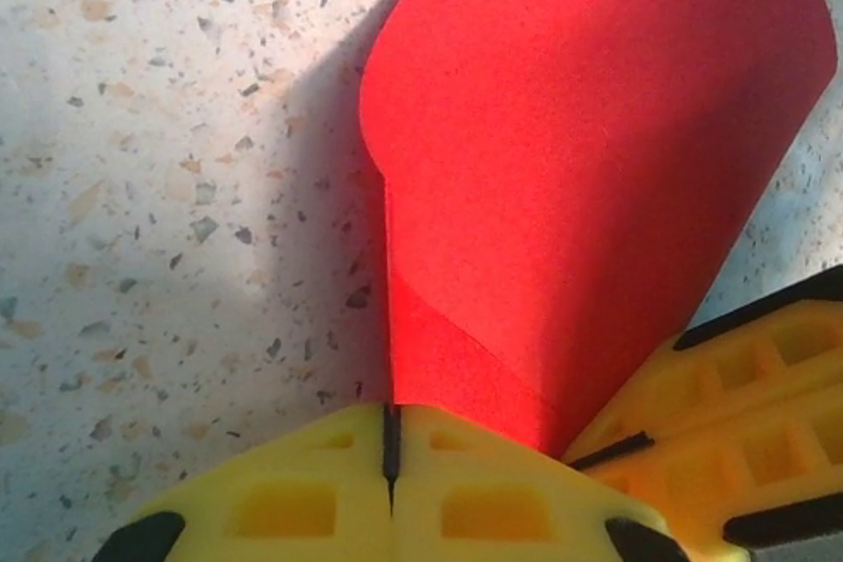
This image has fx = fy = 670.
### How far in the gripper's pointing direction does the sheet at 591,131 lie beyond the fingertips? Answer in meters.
0.051

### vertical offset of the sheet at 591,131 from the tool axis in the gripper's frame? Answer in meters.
up 0.027

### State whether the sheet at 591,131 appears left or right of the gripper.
right

